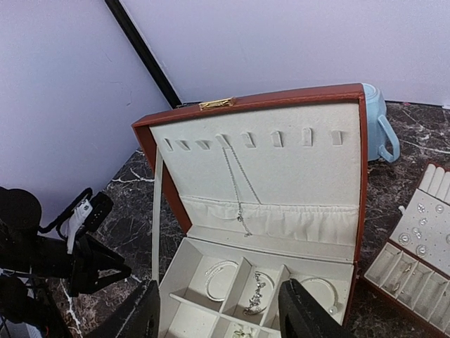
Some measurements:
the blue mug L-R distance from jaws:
Right: 0.244 meters.
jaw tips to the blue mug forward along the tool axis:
0.239 meters.
